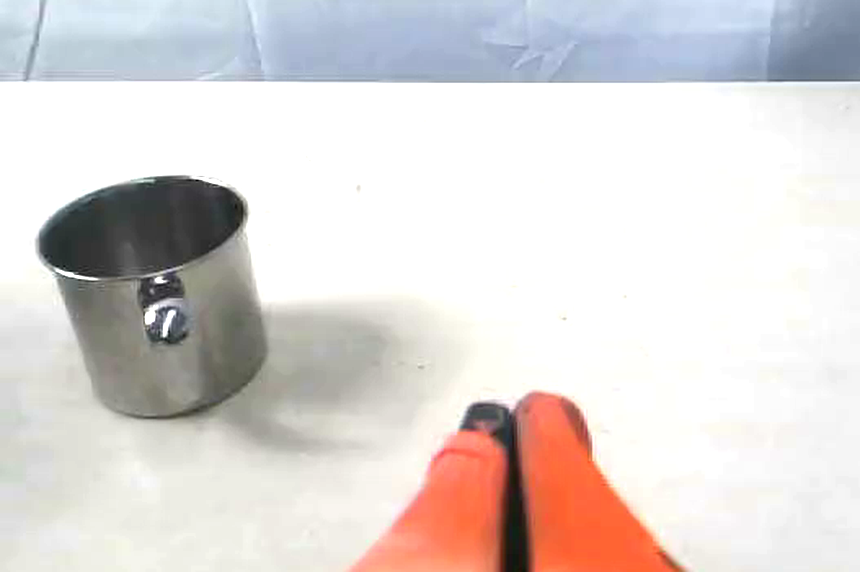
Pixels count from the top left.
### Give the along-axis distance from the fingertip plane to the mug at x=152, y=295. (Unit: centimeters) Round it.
It's 19 centimetres.

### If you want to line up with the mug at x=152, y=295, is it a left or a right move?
I'm going with left.

